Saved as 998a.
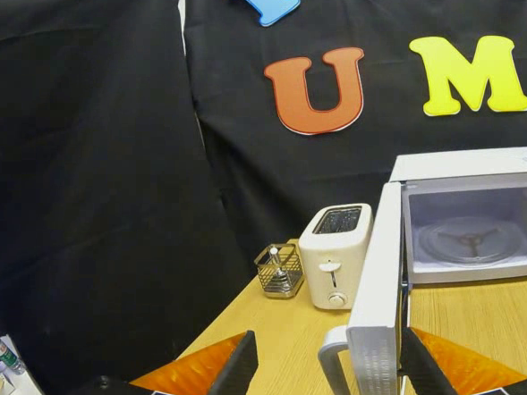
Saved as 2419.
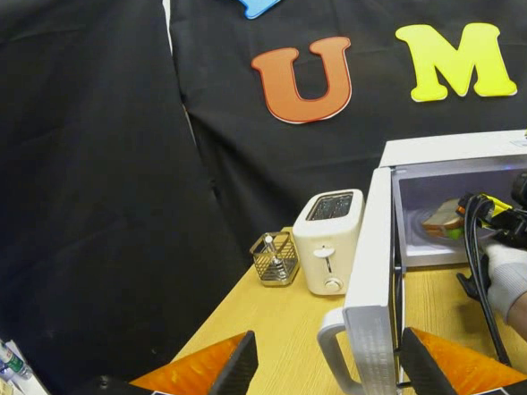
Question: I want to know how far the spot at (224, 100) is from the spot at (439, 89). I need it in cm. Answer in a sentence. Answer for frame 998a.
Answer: The distance of the spot at (224, 100) from the spot at (439, 89) is about 62.7 centimetres.

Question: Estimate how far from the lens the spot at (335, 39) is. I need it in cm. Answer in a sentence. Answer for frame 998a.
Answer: The spot at (335, 39) appears at a camera distance of 69.3 centimetres.

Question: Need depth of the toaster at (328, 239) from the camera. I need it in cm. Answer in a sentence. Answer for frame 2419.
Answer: The toaster at (328, 239) appears at a camera distance of 43.7 centimetres.

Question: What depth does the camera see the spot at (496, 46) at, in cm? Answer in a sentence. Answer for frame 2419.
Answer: Measured from the camera, the spot at (496, 46) is 50.9 centimetres away.

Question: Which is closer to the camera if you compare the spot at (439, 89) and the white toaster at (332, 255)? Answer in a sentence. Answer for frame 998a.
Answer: From the camera's viewpoint, the closer of the spot at (439, 89) and the white toaster at (332, 255) is the white toaster at (332, 255).

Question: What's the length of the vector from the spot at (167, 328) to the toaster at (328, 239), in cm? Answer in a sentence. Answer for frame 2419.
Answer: Measured in 3D, the distance from the spot at (167, 328) to the toaster at (328, 239) is 65.3 centimetres.

